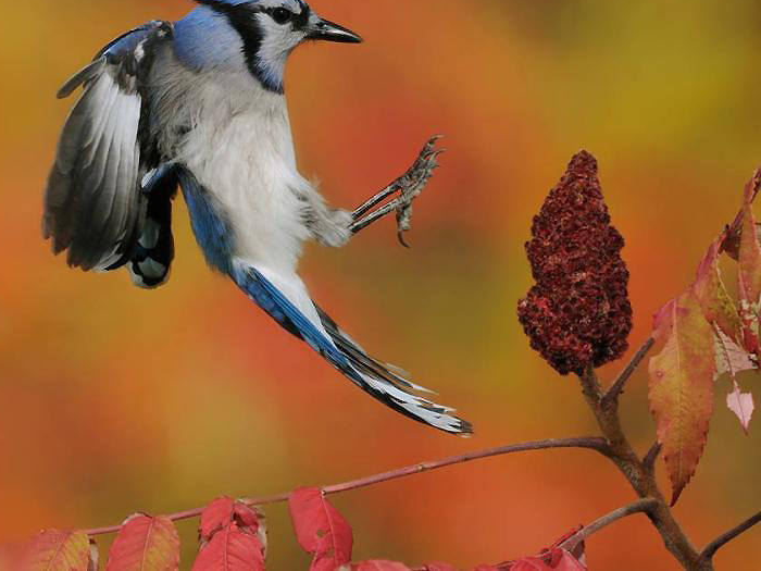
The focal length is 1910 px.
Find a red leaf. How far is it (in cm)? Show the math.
Pixel: (681, 385)
Opposite edges: (672, 503), (683, 294)
Apparent span = √((683 - 672)² + (503 - 294)²) = 209 px
Actual span ≈ 8.3 cm
Depth = focal length · actual span / apparent span = 1910 · 8.3 / 209 = 75.9 cm
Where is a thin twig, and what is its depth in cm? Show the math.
Pixel: (403, 471)
Opposite edges: (86, 532), (603, 441)
Apparent span = √((603 - 86)² + (532 - 441)²) = 525 px
Actual span ≈ 22.1 cm
Depth = focal length · actual span / apparent span = 1910 · 22.1 / 525 = 80.4 cm
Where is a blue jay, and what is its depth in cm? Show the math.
Pixel: (216, 168)
Opposite edges: (119, 37), (448, 432)
Apparent span = √((448 - 119)² + (432 - 37)²) = 514 px
Actual span ≈ 24.6 cm
Depth = focal length · actual span / apparent span = 1910 · 24.6 / 514 = 91.4 cm
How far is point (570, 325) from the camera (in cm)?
80.1
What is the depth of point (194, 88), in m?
0.924
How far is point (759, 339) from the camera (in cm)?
77.4
